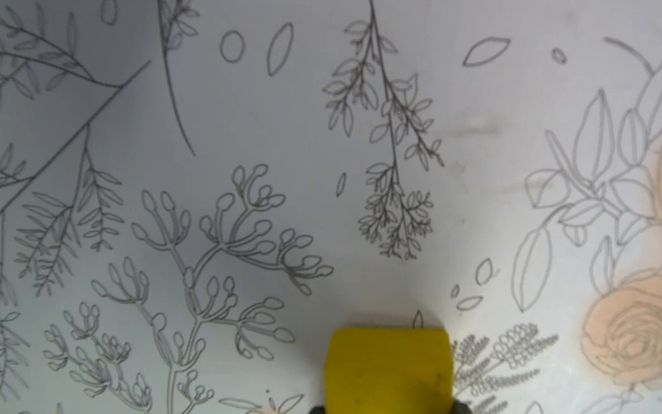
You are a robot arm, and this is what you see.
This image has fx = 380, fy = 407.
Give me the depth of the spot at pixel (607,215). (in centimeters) 7.8 cm, roughly.
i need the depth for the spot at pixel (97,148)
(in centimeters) It's 10.9 cm away.
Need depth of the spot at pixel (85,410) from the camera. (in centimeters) That's 13.9 cm.
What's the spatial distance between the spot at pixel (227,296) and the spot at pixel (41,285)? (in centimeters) Estimated: 6.0 cm.
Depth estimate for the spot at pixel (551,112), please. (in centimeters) The spot at pixel (551,112) sits about 7.6 cm away.
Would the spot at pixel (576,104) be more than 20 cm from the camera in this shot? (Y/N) N
